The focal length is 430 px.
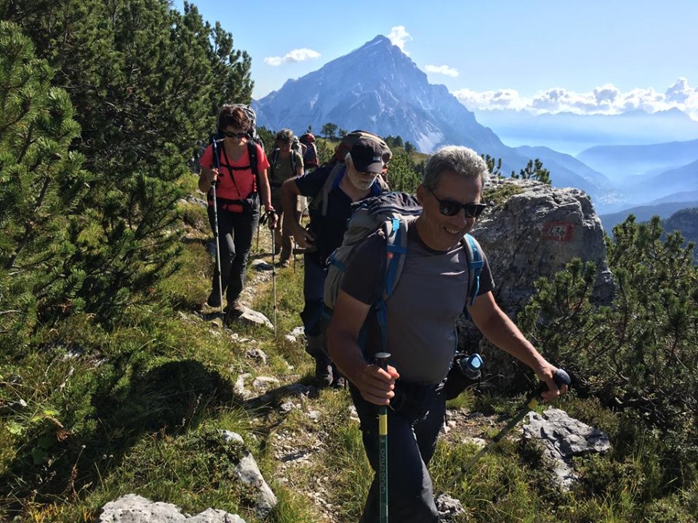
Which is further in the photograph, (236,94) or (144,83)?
(236,94)

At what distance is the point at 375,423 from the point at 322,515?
5.07 ft

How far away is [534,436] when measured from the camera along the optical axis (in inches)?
189

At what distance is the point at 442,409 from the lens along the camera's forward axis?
9.81 ft

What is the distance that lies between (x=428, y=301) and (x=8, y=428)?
3.06 m

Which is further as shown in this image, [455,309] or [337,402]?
[337,402]

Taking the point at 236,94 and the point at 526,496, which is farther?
the point at 236,94

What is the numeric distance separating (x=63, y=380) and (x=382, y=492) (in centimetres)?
295

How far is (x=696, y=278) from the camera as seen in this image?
657 centimetres

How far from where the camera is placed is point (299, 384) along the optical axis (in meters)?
5.43

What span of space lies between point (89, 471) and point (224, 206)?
393 centimetres

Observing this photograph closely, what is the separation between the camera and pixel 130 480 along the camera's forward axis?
3.14 meters

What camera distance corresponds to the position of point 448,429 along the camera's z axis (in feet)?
17.0

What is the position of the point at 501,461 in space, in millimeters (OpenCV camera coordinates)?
(1589, 2090, 4461)

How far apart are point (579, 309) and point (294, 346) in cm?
416

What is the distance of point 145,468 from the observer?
3.27 meters

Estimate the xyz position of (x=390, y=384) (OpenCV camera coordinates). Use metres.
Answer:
(0.20, 0.61, 2.13)

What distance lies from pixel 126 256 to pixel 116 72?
557cm

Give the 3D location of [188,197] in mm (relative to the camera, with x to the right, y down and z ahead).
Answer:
(-4637, -1861, 12367)

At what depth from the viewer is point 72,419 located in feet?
10.1

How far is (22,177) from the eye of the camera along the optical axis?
107 inches

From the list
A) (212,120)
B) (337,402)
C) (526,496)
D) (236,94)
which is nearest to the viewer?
(526,496)

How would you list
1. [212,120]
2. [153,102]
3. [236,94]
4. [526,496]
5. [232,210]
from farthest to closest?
[236,94] → [212,120] → [153,102] → [232,210] → [526,496]
